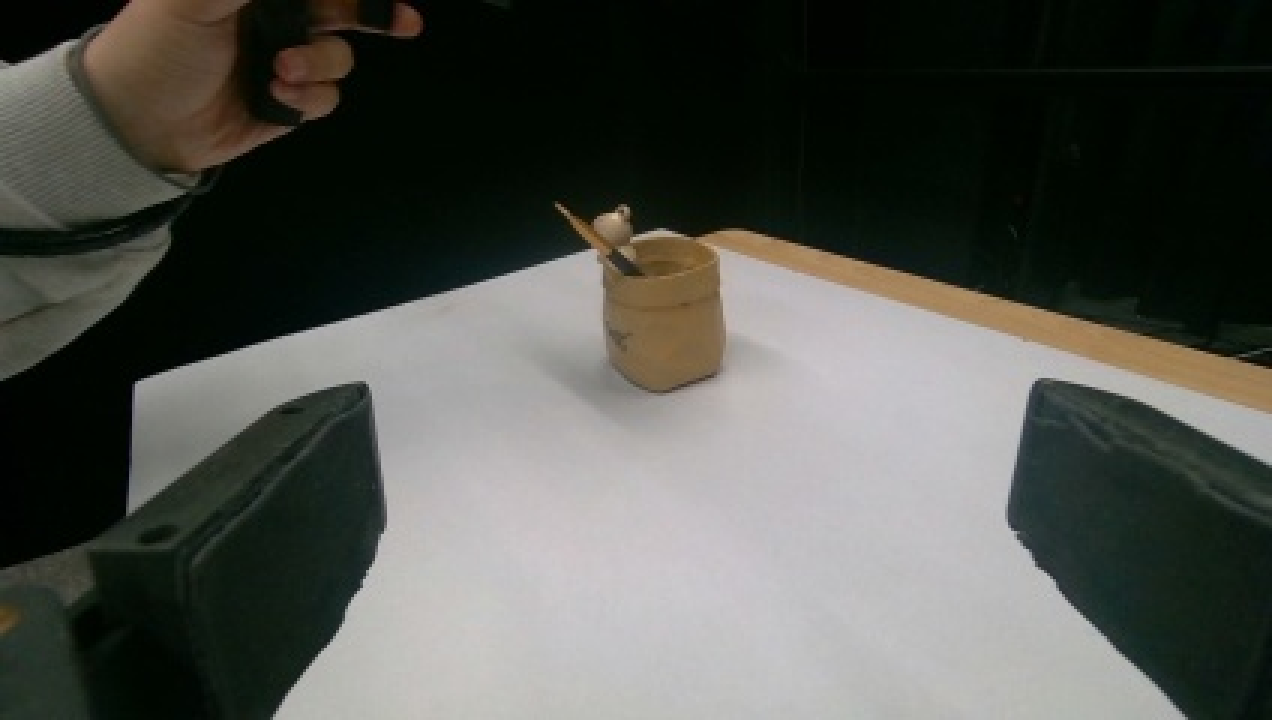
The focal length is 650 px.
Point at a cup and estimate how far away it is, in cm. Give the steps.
Position in the image: (664, 310)
Edges: (604, 315), (721, 315)
Size in the image = 721 - 604 = 117 px
True size ~ 7.2 cm
Distance = focal length * true size / size in the image = 650 * 7.2 / 117 = 40.0 cm
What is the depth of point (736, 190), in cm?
140.9
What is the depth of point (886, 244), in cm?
154.6
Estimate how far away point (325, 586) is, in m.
0.075
